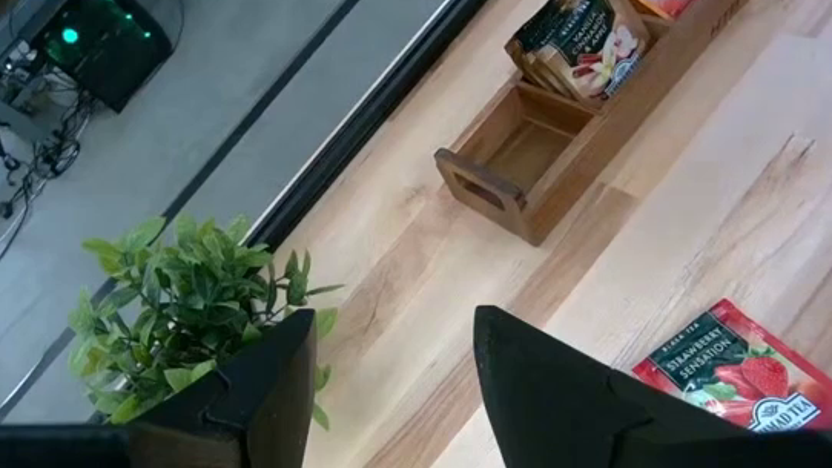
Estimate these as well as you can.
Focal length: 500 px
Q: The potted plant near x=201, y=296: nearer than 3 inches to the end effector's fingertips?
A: No.
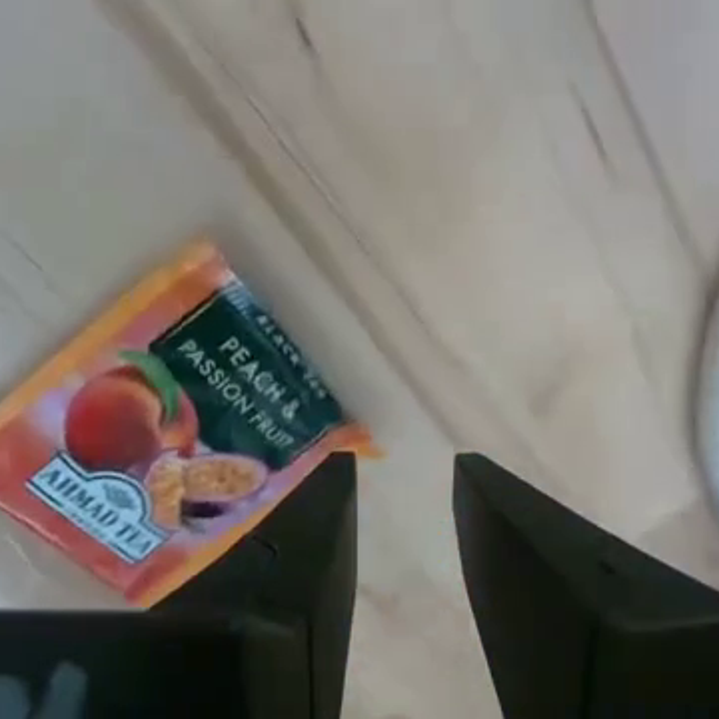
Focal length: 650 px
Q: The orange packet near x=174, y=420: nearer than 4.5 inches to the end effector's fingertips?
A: Yes.
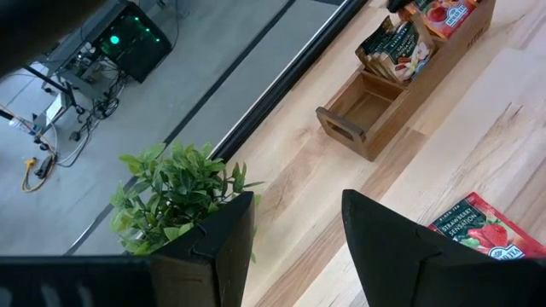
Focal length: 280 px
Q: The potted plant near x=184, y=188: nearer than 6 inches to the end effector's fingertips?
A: No.
